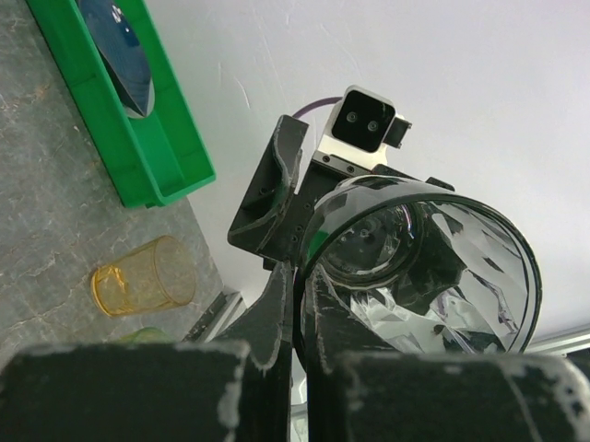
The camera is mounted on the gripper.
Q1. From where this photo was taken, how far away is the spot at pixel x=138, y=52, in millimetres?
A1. 663 millimetres

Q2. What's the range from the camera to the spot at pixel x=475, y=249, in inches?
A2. 6.3 inches

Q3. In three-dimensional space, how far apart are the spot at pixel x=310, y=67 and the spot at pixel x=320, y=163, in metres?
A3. 0.495 metres

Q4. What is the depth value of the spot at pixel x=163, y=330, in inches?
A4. 21.8 inches

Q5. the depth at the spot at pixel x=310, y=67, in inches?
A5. 28.8 inches

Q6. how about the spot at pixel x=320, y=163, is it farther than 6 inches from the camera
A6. yes

